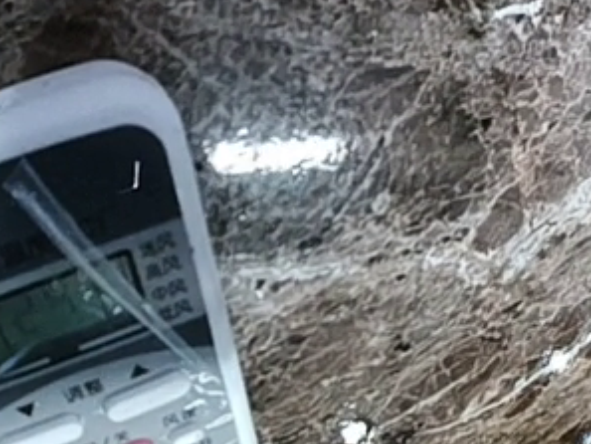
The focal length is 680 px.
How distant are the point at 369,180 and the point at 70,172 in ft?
0.213

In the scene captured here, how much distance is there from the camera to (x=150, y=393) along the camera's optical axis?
0.105 meters

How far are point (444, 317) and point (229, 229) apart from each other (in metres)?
0.071

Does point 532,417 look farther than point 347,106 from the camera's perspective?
Yes

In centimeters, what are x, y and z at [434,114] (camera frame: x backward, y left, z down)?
(-13.3, -2.8, -2.1)

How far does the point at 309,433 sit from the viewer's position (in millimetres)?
163

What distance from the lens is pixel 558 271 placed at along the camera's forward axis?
18.6 centimetres

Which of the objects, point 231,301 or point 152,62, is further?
point 231,301

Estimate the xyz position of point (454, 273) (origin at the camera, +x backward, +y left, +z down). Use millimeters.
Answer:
(-160, -38, 13)

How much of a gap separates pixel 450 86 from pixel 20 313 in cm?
9.0

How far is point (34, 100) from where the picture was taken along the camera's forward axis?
0.080 metres

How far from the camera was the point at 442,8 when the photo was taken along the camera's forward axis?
0.122 metres

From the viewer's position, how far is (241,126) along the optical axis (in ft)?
0.367

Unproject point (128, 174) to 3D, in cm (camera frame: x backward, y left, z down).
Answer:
(-8.7, 2.2, -0.6)

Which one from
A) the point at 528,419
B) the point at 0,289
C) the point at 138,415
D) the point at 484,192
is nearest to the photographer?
the point at 0,289

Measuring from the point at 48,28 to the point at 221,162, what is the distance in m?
0.037

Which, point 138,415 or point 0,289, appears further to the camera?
point 138,415

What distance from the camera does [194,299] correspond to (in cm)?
10.2

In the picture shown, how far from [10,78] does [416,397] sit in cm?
13.4

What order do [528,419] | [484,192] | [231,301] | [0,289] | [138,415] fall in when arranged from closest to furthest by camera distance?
[0,289], [138,415], [231,301], [484,192], [528,419]

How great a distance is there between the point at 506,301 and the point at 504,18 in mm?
79

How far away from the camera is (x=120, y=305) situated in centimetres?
9.6

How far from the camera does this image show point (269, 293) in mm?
133
